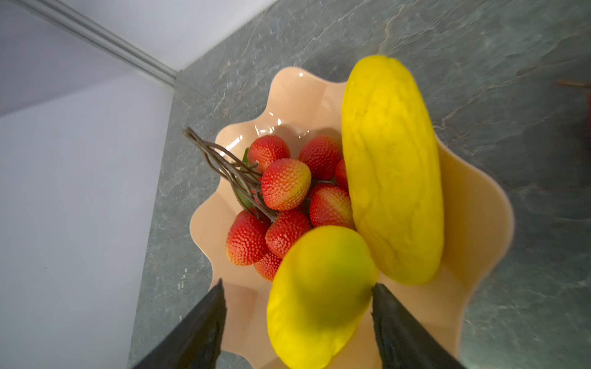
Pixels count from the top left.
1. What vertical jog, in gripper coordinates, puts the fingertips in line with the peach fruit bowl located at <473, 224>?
up 2.1 centimeters
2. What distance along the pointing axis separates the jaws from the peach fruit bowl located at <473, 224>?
about 2.0 centimeters
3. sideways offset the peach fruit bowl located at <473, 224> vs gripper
right 8.9 centimeters
